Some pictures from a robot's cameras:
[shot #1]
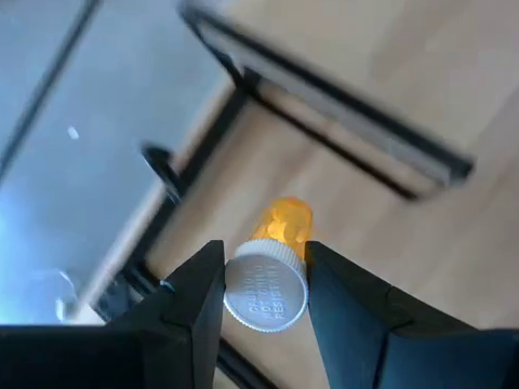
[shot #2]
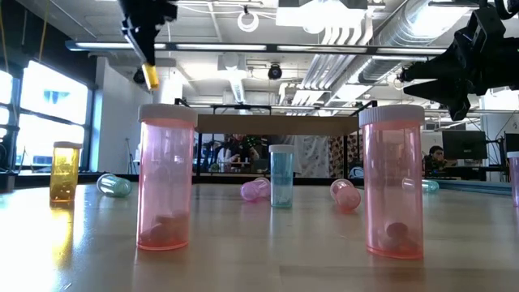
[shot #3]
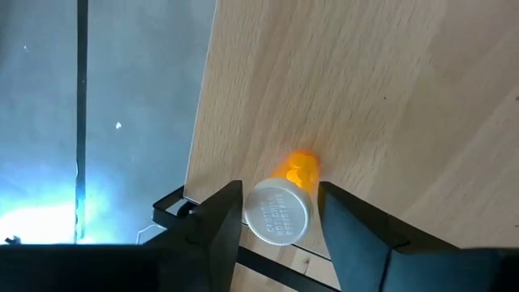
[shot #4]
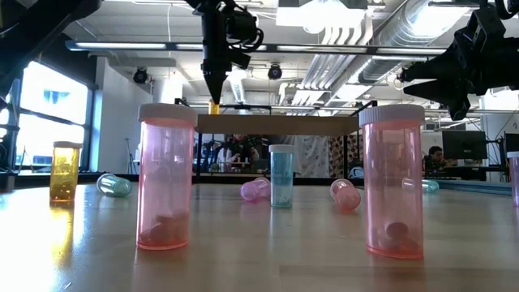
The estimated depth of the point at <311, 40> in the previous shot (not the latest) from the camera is 13.6 centimetres.
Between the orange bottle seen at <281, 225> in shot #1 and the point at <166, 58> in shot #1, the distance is 147.0 centimetres.
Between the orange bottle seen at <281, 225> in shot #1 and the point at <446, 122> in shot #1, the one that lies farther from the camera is the point at <446, 122> in shot #1.
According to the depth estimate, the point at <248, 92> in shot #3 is 15.4 centimetres from the camera.
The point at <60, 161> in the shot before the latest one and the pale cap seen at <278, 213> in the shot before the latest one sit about 134.3 centimetres from each other.
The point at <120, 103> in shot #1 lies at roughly 147.4 centimetres from the camera.
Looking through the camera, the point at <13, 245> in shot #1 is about 160.7 centimetres away.
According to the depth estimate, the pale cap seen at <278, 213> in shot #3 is 10.2 centimetres from the camera.
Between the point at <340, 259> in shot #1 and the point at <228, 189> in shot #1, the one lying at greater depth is the point at <228, 189> in shot #1.
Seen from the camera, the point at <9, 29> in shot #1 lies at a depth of 170.3 centimetres.
